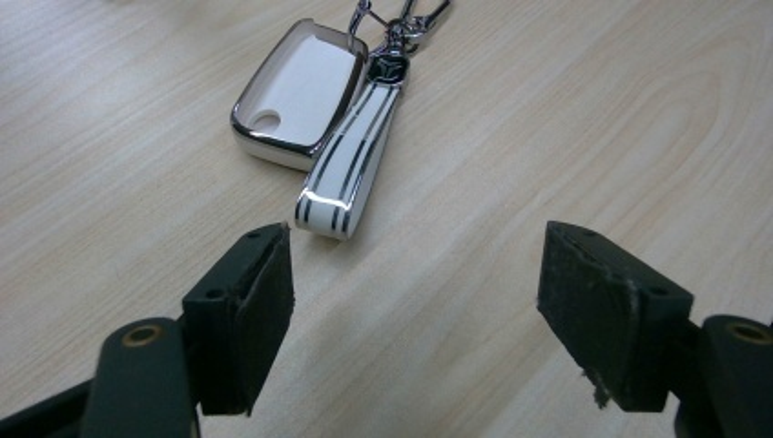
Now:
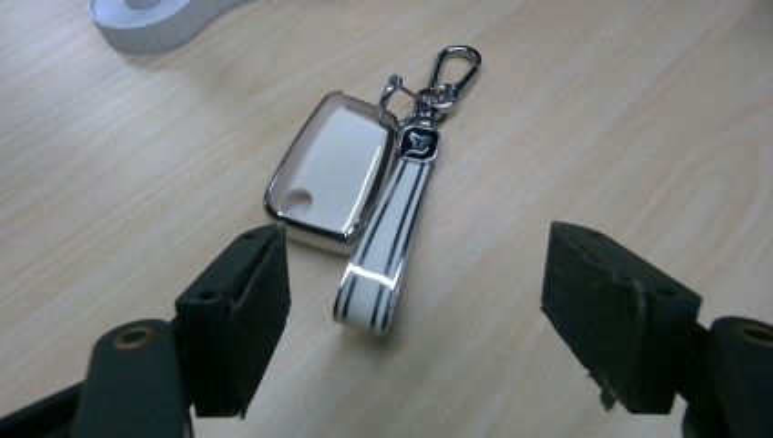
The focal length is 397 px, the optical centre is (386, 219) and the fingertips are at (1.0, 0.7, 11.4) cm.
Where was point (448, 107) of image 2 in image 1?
[419, 37]
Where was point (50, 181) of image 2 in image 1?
[14, 108]
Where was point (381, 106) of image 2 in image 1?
[350, 33]
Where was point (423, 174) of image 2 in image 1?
[391, 98]
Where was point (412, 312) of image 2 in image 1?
[377, 226]
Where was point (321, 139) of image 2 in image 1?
[291, 65]
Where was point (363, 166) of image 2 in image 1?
[332, 90]
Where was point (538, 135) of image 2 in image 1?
[508, 66]
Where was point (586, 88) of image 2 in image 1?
[556, 23]
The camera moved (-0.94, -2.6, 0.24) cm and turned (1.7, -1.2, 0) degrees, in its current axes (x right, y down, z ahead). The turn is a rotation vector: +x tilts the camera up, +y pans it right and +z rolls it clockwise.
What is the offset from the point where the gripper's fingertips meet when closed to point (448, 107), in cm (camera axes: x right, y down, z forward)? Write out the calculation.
Same point in image 1: (419, 37)
Lens distortion: small
Corrected for the turn = (419, 37) rotated by (-1.7, 1.2, 0) degrees = (427, 51)
Shift in y = 51 - 107 = -56 px
Pixels from centre = 51 - 219 = -168 px
Depth = (focal length * move down - pixels from centre * move ahead) / shift = (397 * (-2.6) - (-168) * 0.24) / (-56) = (-1032.2 - (-40.32)) / (-56) = -991.88 / (-56) = 17.7 cm
Right of the camera = (x - centre x) * depth / focal length = (448 - 386) * 17.7 / 397 = 2.8 cm
Down from the camera = (y - centre y) * depth / focal length = (107 - 219) * 17.7 / 397 = -5.0 cm
From the fingertips = (right, down, depth) - fingertips = (2.8, -5.0, 17.7) - (1.0, 0.7, 11.4) = (1.8, -5.7, 6.3) cm
Is that point where the fingertips would close? no
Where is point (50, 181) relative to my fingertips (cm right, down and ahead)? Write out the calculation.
Same point in image 1: (14, 108)
Lens distortion: small
Corrected for the turn = (14, 108) rotated by (-1.7, 1.2, 0) degrees = (32, 123)
Shift in y = 123 - 181 = -58 px
Pixels from centre = 123 - 219 = -96 px
Depth = (focal length * move down - pixels from centre * move ahead) / shift = (397 * (-2.6) - (-96) * 0.24) / (-58) = (-1032.2 - (-23.04)) / (-58) = -1009.16 / (-58) = 17.4 cm
Right of the camera ~ -14.9 cm
Down from the camera ~ -1.7 cm
From the fingertips = (right, down, depth) - fingertips = (-14.9, -1.7, 17.4) - (1.0, 0.7, 11.4) = (-15.9, -2.4, 6.0) cm
Is that point where the fingertips would close? no
